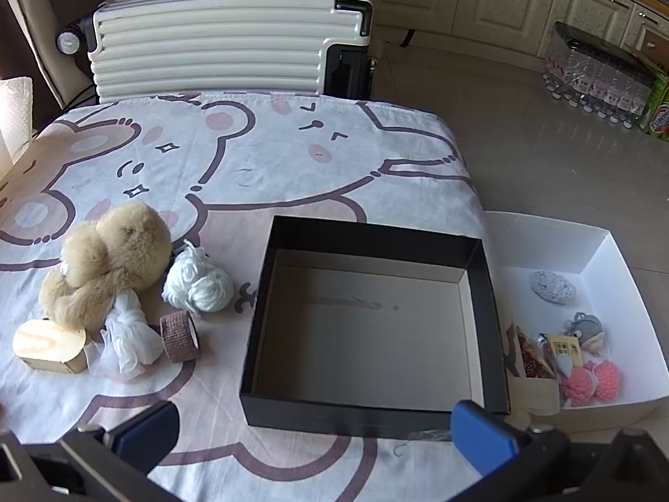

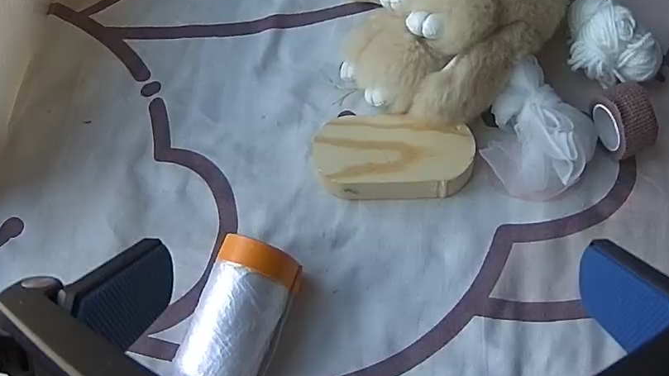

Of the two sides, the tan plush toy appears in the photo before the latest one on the left.
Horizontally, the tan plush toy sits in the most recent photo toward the right.
